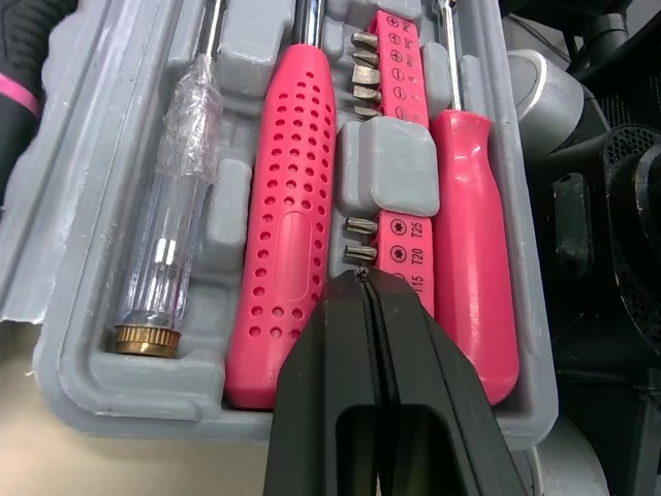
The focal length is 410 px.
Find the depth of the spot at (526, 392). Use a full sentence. From the lens, the spot at (526, 392) is about 3.9 inches away.
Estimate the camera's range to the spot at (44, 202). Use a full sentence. In camera coordinates, the spot at (44, 202) has a depth of 3.2 inches.
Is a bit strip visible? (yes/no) yes
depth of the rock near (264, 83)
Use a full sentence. The camera can't see the rock from here.
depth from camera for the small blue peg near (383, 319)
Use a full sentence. The camera can't see the small blue peg from here.
